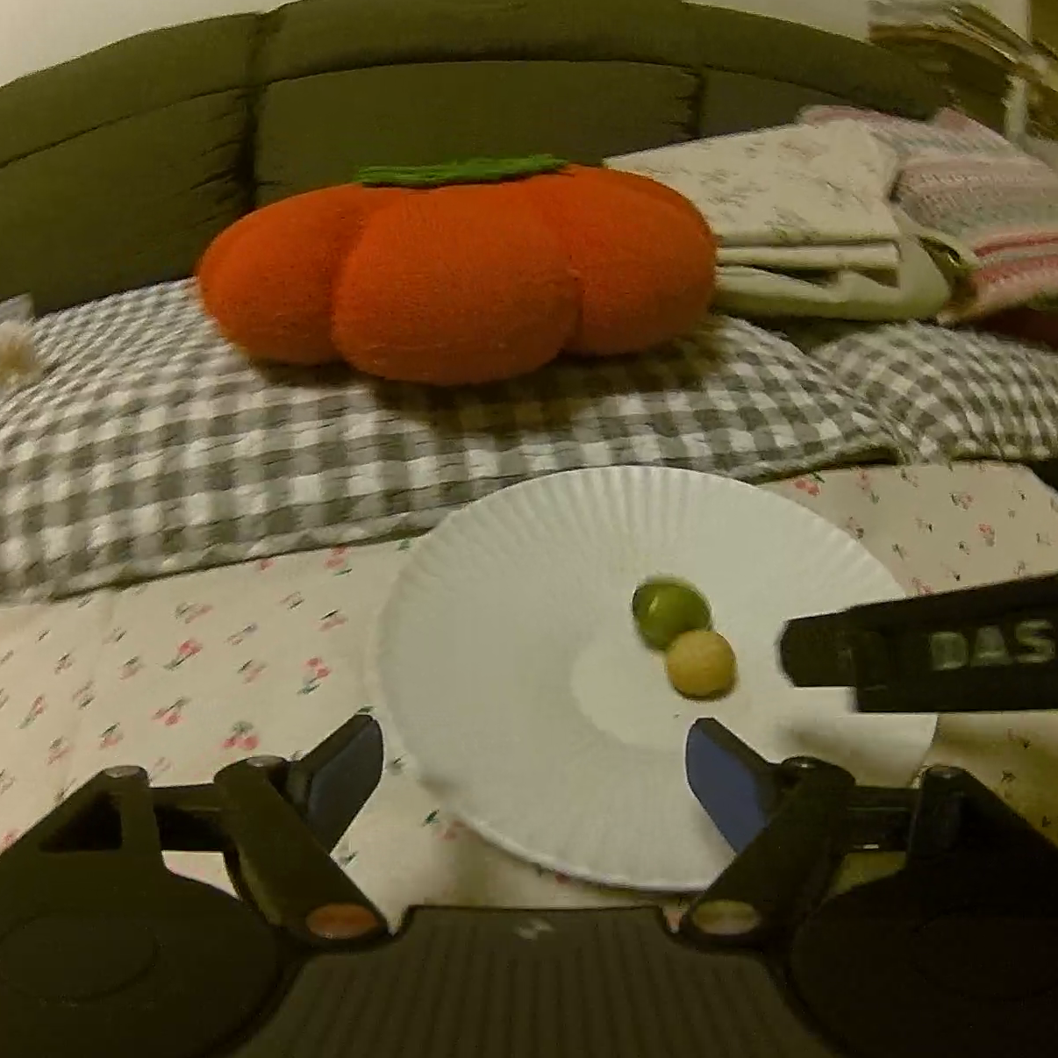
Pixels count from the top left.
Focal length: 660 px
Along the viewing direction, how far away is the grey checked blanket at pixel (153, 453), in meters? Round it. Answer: 0.32m
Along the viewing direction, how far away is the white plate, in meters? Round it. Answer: 0.25m
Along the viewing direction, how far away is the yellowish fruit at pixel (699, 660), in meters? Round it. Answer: 0.25m
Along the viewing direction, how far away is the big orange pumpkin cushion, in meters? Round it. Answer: 0.30m
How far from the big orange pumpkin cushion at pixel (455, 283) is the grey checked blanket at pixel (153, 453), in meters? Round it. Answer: 0.19m
